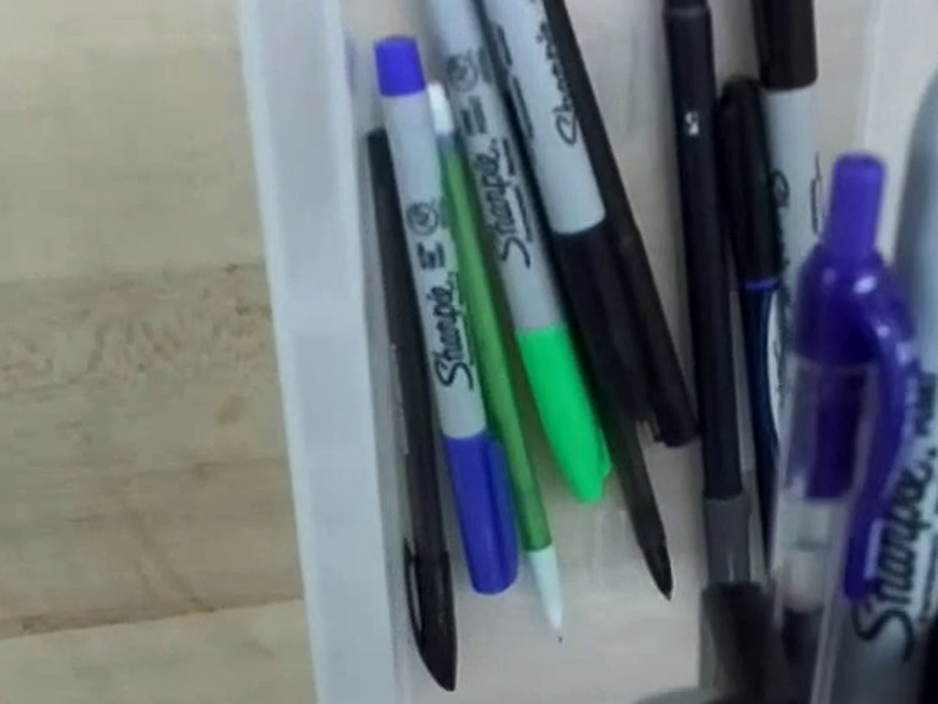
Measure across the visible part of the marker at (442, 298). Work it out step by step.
Actual size: about 13.5 cm
Edges: (390, 37), (501, 591)
Size in the image = sqrt((501 - 390)^2 + (591 - 37)^2) = 565 px
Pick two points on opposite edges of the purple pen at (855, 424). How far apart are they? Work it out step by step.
Actual size: about 1.4 cm
Edges: (785, 417), (905, 429)
Size in the image = sqrt((905 - 785)^2 + (429 - 417)^2) = 121 px
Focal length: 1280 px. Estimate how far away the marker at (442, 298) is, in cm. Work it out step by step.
Distance from the camera = focal length * actual size / size in the image = 1280 * 13.5 / 565 = 30.6 cm
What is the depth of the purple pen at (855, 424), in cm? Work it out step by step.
Distance from the camera = focal length * actual size / size in the image = 1280 * 1.4 / 121 = 14.8 cm
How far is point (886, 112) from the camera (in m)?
0.30
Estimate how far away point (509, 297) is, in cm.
29.3
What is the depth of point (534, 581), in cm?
34.5
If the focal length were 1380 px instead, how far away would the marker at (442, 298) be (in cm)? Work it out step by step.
Distance from the camera = focal length * actual size / size in the image = 1380 * 13.5 / 565 = 33.0 cm
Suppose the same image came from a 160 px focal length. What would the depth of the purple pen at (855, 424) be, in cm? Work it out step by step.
Distance from the camera = focal length * actual size / size in the image = 160 * 1.4 / 121 = 1.9 cm
